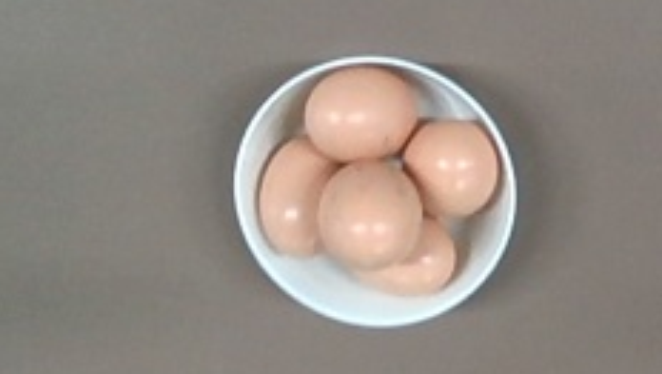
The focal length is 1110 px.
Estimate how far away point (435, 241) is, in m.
0.482
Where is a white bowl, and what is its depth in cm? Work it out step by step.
Position in the image: (315, 284)
Endpoints: (235, 192), (515, 192)
Size in the image = 515 - 235 = 280 px
True size ≈ 12.2 cm
Distance from the camera = focal length · true size / size in the image = 1110 · 12.2 / 280 = 48.4 cm
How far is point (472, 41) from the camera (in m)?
0.490
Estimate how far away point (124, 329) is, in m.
0.551
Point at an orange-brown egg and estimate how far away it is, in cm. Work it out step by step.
Position in the image: (455, 164)
Endpoints: (433, 124), (476, 210)
Size in the image = √((476 - 433)² + (210 - 124)²) = 96 px
True size ≈ 4.1 cm
Distance from the camera = focal length · true size / size in the image = 1110 · 4.1 / 96 = 47.4 cm
